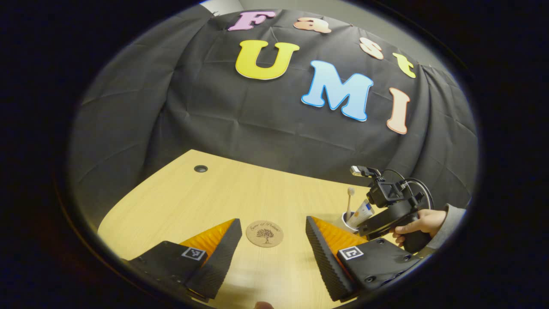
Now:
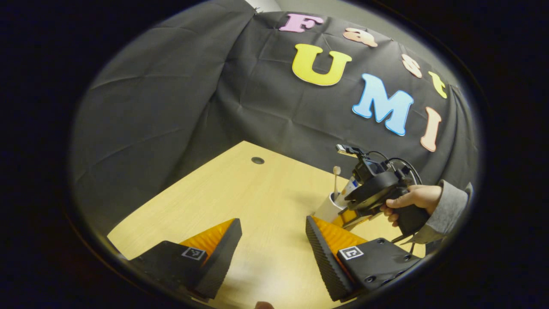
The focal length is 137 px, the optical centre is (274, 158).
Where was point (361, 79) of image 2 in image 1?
[310, 67]
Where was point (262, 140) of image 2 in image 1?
[209, 146]
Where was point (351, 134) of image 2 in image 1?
[303, 126]
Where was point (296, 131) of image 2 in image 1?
[243, 132]
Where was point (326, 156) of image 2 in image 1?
[277, 154]
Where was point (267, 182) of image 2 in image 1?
[206, 190]
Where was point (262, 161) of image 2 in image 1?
[206, 169]
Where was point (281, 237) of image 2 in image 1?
hidden
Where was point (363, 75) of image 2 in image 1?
[312, 62]
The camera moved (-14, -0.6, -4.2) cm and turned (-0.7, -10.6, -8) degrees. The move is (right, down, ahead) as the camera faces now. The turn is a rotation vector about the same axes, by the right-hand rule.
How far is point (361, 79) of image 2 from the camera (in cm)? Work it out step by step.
In image 1: (310, 67)
Lens distortion: too large to triangulate
Estimated depth ≈ 60.1 cm
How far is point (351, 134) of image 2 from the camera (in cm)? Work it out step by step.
In image 1: (303, 126)
Lens distortion: too large to triangulate
Estimated depth ≈ 70.2 cm
